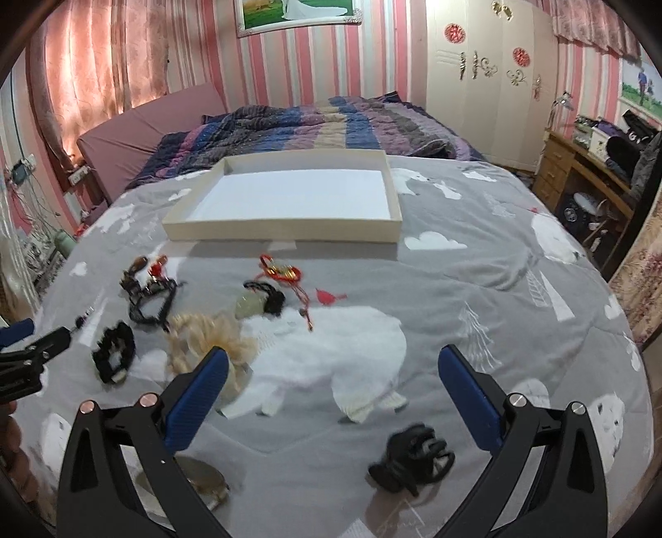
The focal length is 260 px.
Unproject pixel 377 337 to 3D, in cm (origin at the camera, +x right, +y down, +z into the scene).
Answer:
(4.0, 5.7, 21.6)

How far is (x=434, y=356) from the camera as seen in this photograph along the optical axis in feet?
0.65

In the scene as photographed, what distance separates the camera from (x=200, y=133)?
1.42 metres

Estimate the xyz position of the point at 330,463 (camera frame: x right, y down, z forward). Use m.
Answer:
(-0.001, 0.136, 0.144)

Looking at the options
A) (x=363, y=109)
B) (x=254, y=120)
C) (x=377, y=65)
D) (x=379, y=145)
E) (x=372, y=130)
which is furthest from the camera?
(x=377, y=65)

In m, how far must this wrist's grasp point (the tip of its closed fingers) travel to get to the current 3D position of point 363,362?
0.08

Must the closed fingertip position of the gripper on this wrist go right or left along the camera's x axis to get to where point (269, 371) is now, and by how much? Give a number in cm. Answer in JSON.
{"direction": "left", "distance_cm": 5.3}

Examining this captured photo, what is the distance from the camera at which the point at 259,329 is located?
0.23 meters

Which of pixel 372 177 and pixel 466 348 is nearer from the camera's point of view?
pixel 466 348

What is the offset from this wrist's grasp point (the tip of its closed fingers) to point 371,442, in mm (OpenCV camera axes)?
(28, 87, 25)

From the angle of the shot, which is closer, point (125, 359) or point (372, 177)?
point (125, 359)

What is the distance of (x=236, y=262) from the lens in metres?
0.29

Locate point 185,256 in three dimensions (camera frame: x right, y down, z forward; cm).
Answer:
(-19.7, -2.1, 30.3)

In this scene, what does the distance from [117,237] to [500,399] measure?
558mm

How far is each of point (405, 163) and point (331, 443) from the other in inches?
19.10

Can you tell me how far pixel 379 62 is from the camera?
2.04 m

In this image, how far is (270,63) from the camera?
206.3 centimetres

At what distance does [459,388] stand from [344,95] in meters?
3.04

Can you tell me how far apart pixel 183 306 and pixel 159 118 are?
7.028 feet

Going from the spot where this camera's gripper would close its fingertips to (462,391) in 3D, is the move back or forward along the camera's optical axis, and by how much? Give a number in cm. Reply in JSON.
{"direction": "back", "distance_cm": 4.8}

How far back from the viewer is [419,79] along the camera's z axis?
1881mm

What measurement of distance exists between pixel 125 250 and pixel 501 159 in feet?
10.14

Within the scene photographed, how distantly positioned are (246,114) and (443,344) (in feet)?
6.76

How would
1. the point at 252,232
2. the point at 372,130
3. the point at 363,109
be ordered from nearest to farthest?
1. the point at 252,232
2. the point at 372,130
3. the point at 363,109

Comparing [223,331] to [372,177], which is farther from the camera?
[372,177]

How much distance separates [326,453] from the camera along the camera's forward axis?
149 millimetres

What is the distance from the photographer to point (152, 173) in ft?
4.01
